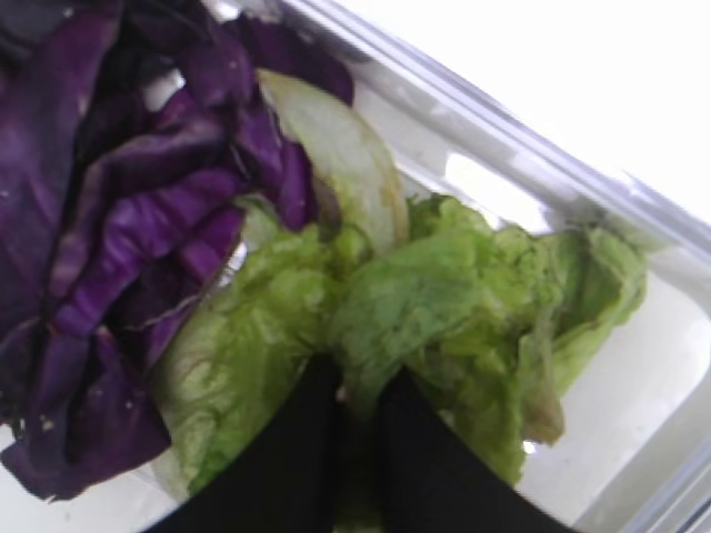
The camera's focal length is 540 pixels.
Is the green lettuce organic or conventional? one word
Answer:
Unknown
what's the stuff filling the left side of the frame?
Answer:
It's a pile of purple cabbage leaves.
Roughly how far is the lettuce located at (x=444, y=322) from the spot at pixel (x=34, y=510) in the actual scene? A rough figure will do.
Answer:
About 14 cm.
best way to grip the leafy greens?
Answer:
Gently, with a light pinch
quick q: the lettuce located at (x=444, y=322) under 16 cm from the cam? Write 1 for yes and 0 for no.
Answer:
1
